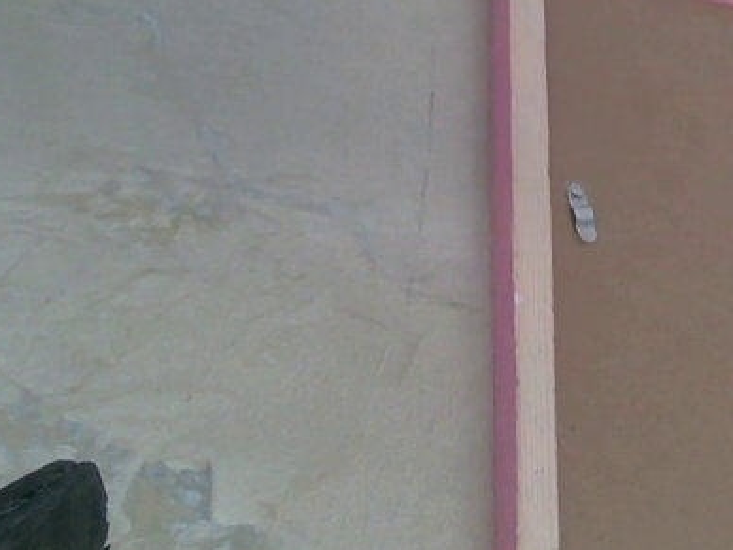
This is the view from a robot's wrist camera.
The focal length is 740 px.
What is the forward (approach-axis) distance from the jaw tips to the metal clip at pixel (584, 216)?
around 19.9 centimeters
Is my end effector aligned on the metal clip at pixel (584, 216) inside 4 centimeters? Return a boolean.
false
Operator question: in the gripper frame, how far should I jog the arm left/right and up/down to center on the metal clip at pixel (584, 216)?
5.7 centimeters right, 4.6 centimeters down
